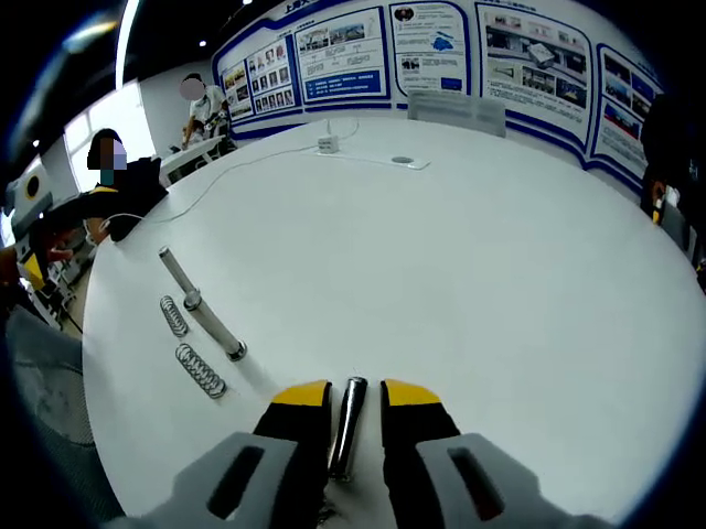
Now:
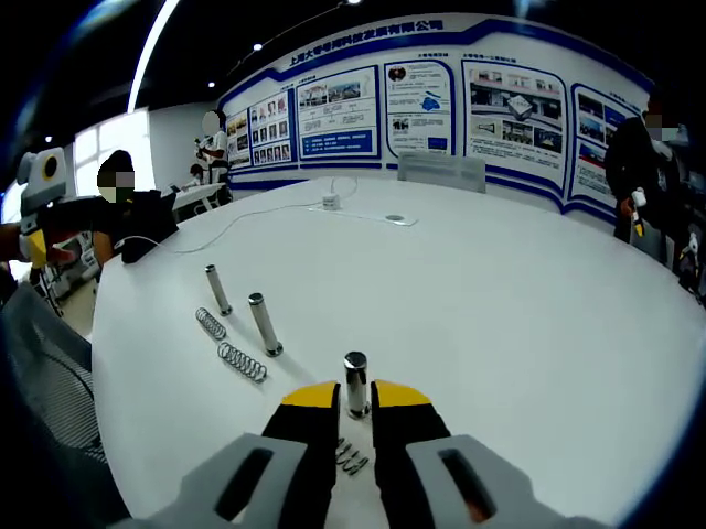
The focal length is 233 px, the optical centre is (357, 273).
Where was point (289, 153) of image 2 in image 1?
[292, 98]
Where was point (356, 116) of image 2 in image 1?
[362, 57]
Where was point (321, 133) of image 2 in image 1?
[325, 76]
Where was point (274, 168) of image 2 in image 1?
[277, 114]
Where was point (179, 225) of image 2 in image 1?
[169, 189]
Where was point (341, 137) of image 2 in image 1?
[346, 78]
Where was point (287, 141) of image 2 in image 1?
[289, 87]
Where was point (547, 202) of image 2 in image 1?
[569, 155]
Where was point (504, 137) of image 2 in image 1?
[524, 83]
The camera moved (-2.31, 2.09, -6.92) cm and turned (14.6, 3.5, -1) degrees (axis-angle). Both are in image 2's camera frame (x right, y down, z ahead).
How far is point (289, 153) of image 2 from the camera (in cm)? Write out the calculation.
Match in image 1: (292, 98)
Lens distortion: too large to triangulate
Depth by eye: about 279.4 cm
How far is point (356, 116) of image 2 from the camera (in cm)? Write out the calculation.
Match in image 1: (362, 57)
Lens distortion: too large to triangulate
Depth by eye: about 206.3 cm
